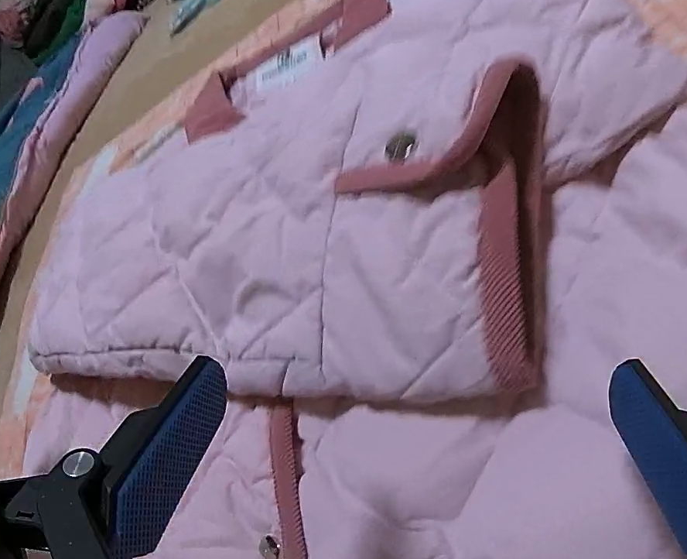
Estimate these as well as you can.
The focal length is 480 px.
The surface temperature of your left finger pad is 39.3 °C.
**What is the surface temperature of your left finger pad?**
My left finger pad's surface is at 39.3 °C.

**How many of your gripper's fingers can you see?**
I can see two of my gripper's fingers.

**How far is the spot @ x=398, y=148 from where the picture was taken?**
19.0 cm

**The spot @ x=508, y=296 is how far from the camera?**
15.1 cm

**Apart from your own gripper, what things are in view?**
Pink quilted jacket, metal snaps, collar label, other fabrics

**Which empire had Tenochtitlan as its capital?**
The Aztec Empire

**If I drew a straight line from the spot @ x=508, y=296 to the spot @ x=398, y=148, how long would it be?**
7.9 cm

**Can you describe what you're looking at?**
A pale pink quilted jacket with darker pink trim lies folded in front of my gripper, with other fabrics behind it.

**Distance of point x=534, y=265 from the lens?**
16.1 cm

